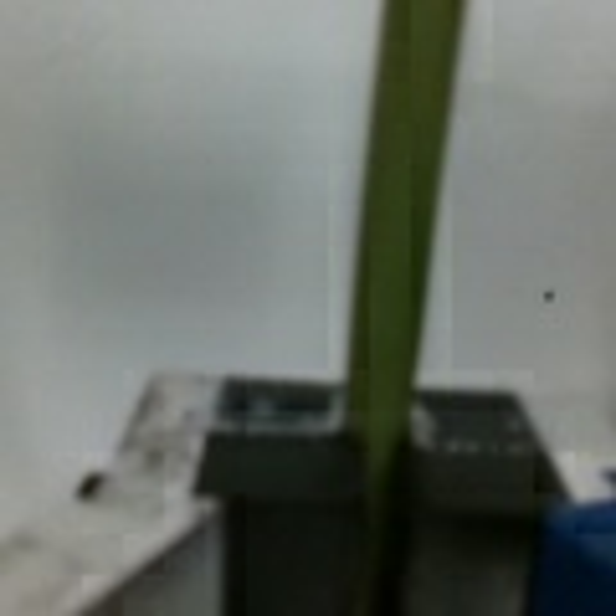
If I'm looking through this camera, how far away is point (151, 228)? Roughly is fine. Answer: 24 cm
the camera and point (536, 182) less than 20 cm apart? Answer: No
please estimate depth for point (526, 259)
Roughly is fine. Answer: 25 cm
